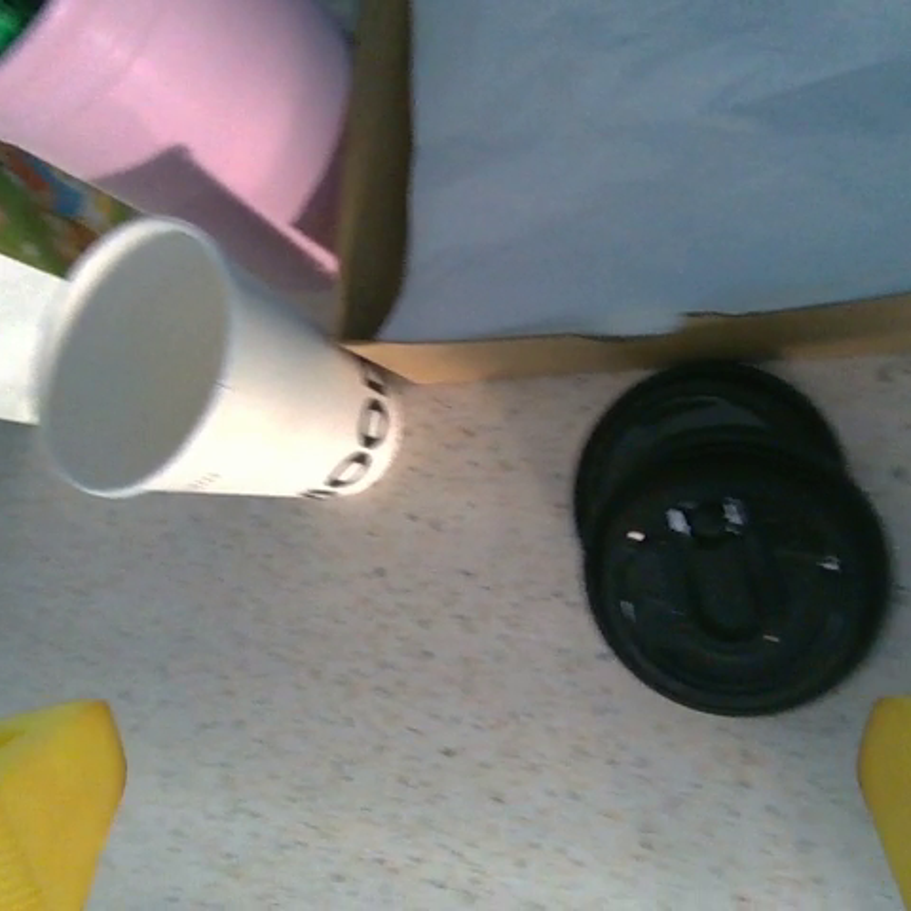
### If the camera were level and pointing due south, would the black lid at column 737, row 564 be toward the west or east?
west

### Which side of the photo, bottom or top, should a crop start from so that the pink cup at column 114, row 90 disappears before the black lid at column 737, row 564?
top

### If the black lid at column 737, row 564 were removed, would the number of items to the right of the gripper, from the camera's view, go down?
yes

### Which border of the image, left or right, is nearer to the pink cup at column 114, row 90?
left

